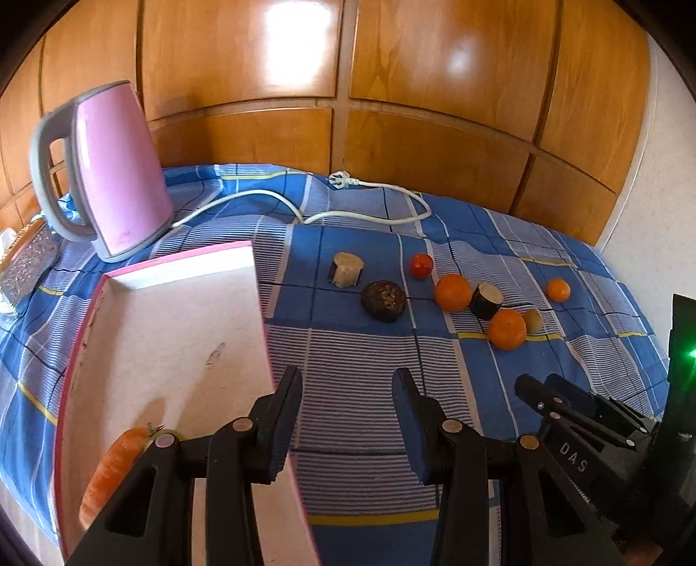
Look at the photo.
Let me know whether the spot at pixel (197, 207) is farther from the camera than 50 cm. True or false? false
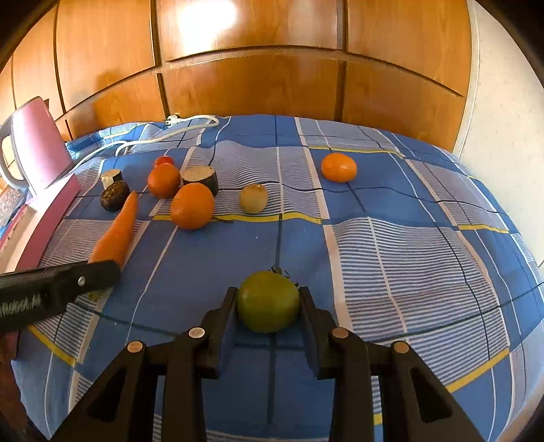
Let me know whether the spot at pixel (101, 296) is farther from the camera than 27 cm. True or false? false
